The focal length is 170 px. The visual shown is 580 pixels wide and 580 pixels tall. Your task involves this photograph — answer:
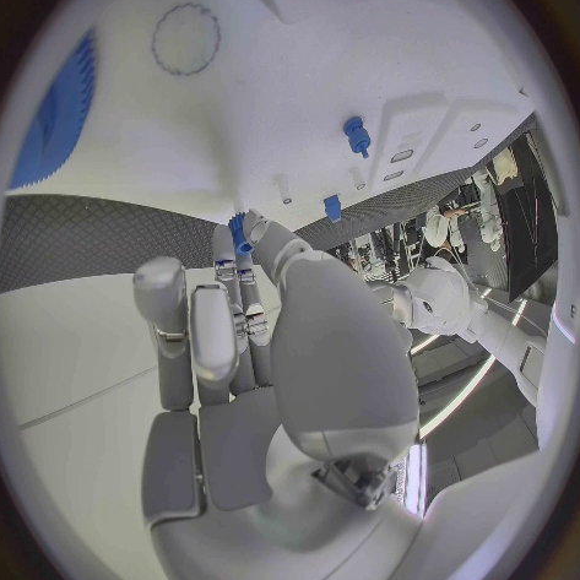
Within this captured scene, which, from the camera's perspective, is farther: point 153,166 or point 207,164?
point 207,164

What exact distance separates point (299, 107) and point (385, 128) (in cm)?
6.8

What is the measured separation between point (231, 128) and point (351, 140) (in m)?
0.076

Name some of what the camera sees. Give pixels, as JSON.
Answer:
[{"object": "blue gear", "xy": [58, 107]}]

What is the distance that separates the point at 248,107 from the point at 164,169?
58 millimetres

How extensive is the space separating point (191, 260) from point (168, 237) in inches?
3.93

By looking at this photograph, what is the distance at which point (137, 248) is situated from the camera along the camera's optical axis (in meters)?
0.133

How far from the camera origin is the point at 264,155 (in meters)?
0.098

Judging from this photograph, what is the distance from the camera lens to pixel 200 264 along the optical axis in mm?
280

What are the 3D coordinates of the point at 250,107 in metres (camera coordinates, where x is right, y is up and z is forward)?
(-0.019, 0.072, 0.061)

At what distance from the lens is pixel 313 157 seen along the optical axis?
0.376 feet

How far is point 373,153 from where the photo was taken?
0.119m

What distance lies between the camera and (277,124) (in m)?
0.077

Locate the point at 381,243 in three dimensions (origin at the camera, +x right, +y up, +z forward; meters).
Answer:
(0.427, 0.172, 0.695)

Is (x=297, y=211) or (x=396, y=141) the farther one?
(x=297, y=211)

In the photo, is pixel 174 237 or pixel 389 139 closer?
pixel 389 139

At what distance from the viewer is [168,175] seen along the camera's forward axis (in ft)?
0.256

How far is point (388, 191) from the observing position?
22.8 cm
